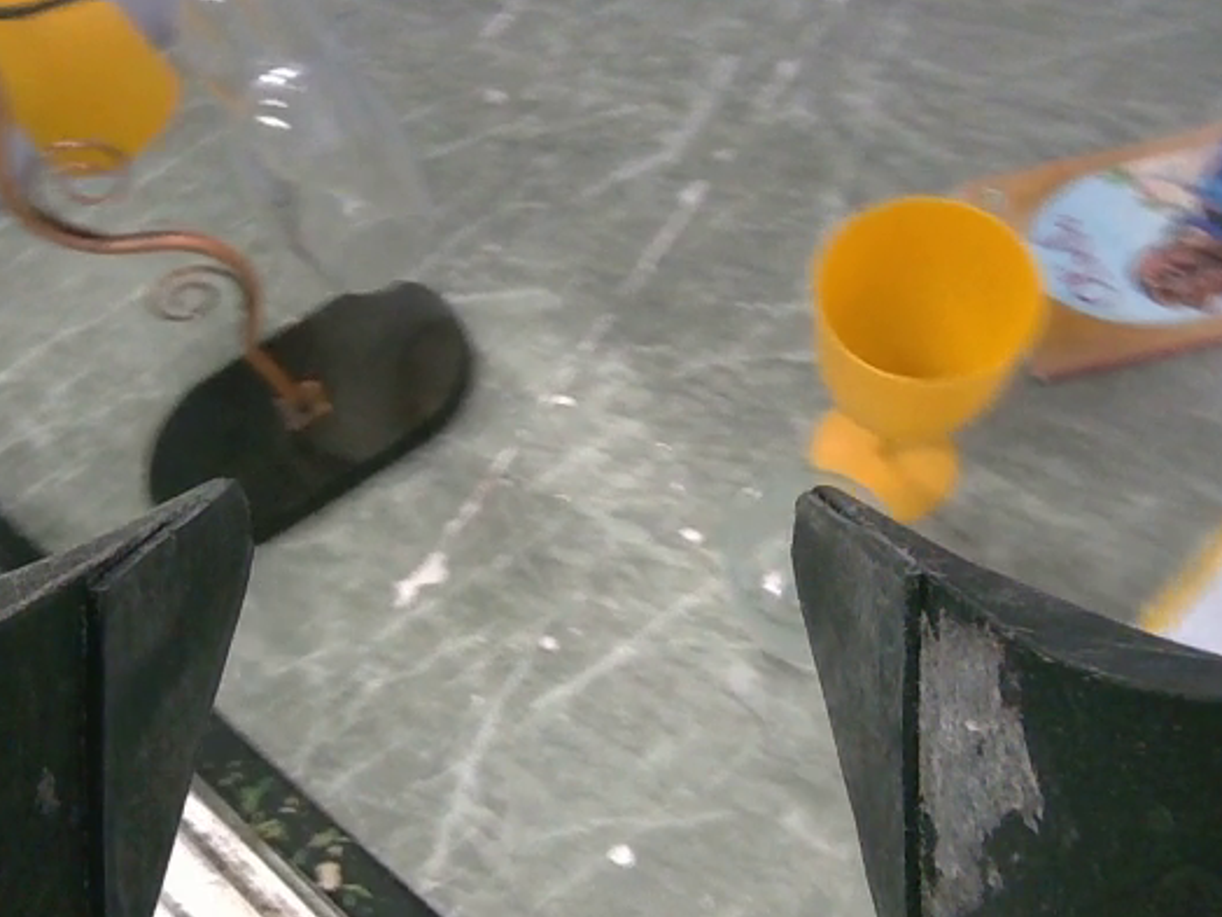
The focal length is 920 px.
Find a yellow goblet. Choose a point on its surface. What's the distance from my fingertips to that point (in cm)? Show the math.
Where the fingertips would meet: at (537, 491), depth ≈ 14.9 cm
Yellow goblet: at (929, 299), depth ≈ 39.5 cm
Forward = object depth - fingertip depth = 39.5 - 14.9 = 24.6 cm
Right of the fingertips ≈ 16.4 cm
Down from the fingertips ≈ -5.5 cm
Straight-line distance = √(forward² + right² + down²) = √(24.6² + 16.4² + (-5.5)²) = 30.1 cm
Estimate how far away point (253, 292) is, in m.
0.464
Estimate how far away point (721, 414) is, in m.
0.519
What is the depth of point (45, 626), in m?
0.089
